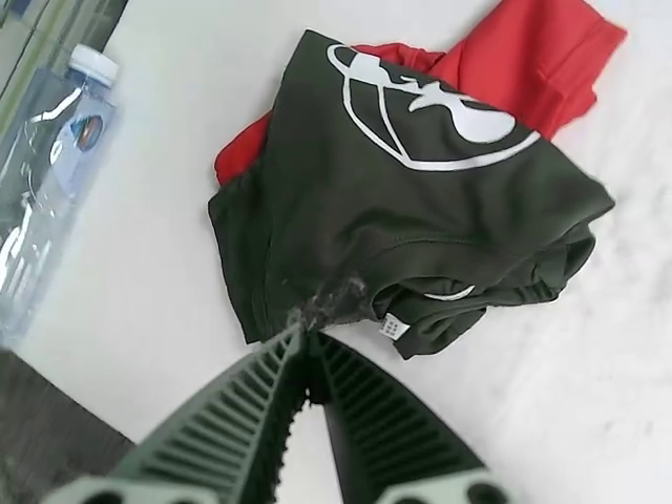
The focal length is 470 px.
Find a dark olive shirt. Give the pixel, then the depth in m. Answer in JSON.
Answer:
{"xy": [420, 210], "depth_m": 0.265}

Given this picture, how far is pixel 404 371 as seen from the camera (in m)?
0.297

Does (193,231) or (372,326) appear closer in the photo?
(372,326)

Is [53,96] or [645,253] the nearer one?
[645,253]

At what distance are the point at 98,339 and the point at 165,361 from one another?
0.205 feet

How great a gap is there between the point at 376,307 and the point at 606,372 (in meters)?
0.132

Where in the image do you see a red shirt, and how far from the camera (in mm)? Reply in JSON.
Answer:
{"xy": [536, 53], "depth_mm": 278}

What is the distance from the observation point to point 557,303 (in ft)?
0.908

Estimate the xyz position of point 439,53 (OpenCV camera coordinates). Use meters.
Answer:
(0.065, -0.127, 0.303)

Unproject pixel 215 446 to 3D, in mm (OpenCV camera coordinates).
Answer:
(-22, 35, 87)

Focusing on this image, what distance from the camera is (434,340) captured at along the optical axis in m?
0.280

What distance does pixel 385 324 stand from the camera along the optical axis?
281 mm

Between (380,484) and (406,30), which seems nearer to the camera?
(380,484)

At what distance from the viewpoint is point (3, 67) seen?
0.384 m

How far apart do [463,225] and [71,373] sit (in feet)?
1.032

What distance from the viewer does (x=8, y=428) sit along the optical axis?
123.8cm

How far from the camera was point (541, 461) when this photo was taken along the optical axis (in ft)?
0.884

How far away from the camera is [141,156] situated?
1.225ft

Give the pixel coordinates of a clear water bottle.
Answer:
(53, 168)

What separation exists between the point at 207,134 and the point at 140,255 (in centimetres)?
10.5
